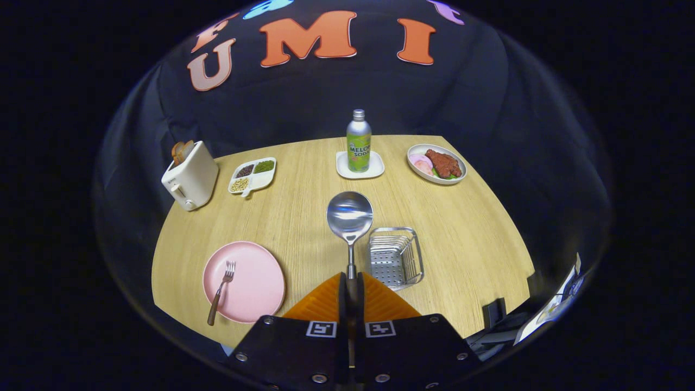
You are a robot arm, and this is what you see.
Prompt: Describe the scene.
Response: A gripper holds a shiny metal spoon or ladle over a light wooden table set with dishes, a toaster, a wire basket and a green bottle. A fork rests on a pink plate at the left. Behind the table is a dark backdrop with large colorful letters.

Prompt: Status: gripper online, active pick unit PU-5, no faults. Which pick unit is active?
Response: The active pick unit is PU-5.

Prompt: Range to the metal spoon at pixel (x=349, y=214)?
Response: 15.8 cm.

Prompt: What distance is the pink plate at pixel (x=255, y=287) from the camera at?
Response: 26.2 cm.

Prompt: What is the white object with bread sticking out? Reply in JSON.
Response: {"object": "toaster"}

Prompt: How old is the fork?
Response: The photo can't show how old the fork is.

